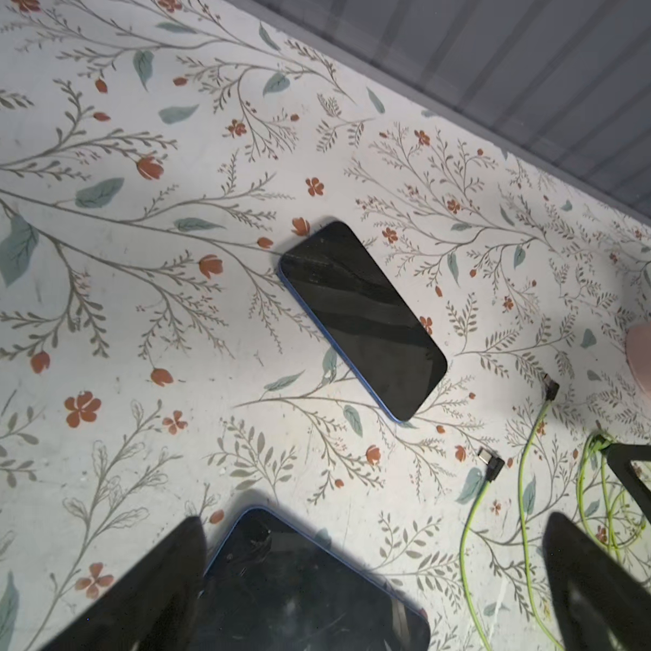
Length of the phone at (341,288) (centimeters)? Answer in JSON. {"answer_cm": 14.7}
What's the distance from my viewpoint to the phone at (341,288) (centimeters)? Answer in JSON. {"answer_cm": 27.9}
